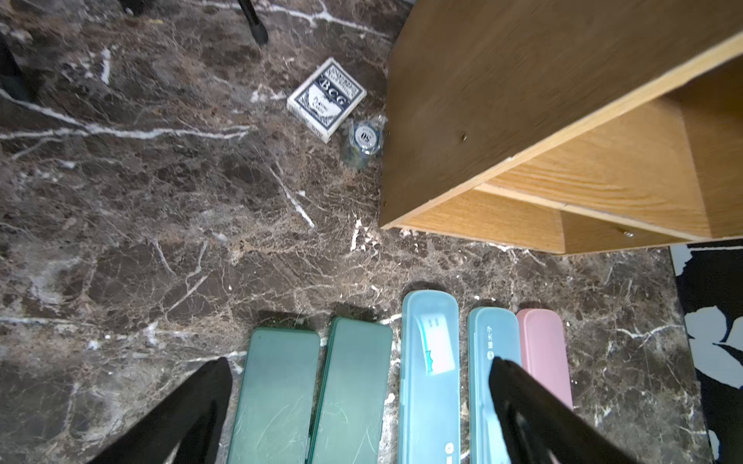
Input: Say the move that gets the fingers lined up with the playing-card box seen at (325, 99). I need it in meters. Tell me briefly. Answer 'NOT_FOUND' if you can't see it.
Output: That's 0.051 m to the left and 0.072 m up.
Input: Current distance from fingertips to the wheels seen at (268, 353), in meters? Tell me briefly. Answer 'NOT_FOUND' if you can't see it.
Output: NOT_FOUND
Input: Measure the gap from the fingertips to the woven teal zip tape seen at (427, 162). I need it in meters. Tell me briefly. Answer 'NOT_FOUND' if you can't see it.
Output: NOT_FOUND
